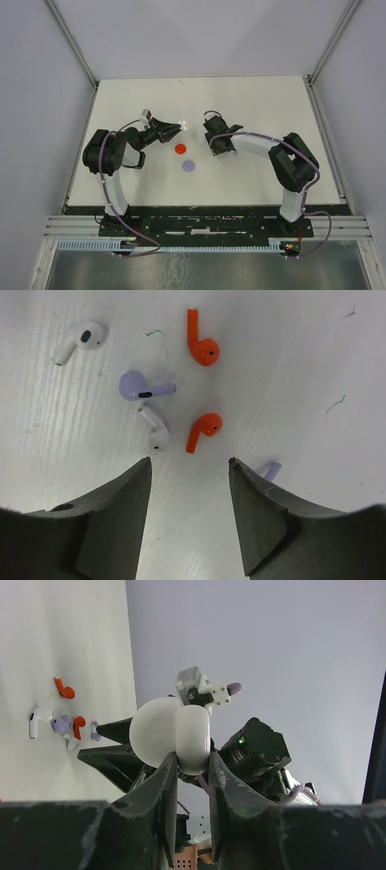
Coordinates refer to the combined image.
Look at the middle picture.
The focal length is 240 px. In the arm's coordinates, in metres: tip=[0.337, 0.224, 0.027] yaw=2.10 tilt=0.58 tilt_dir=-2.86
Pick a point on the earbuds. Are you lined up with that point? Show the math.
Earbuds: at (140, 387)
Spot straight below the gripper: (187, 454)
Gap right in the picture ~ -0.028 m
Gap up in the picture ~ 0.047 m
Picture right, in the arm's axes = (cos(yaw), sin(yaw)) = (cos(2.10), sin(2.10)) = (-0.505, 0.863)
Picture up, in the arm's axes = (-sin(yaw), cos(yaw)) = (-0.863, -0.505)
Move = gap right * picture right + gap up * picture up = -0.028 * (-0.505, 0.863) + 0.047 * (-0.863, -0.505) = (-0.026, -0.048) m
New position = tip + move = (0.337, 0.224) + (-0.026, -0.048) = (0.311, 0.176) m
Length of the move = sqrt((-0.026)**2 + (-0.048)**2) = 0.055 m
Lined up (within 0.02 m)? 0.055 >= 0.02, so no
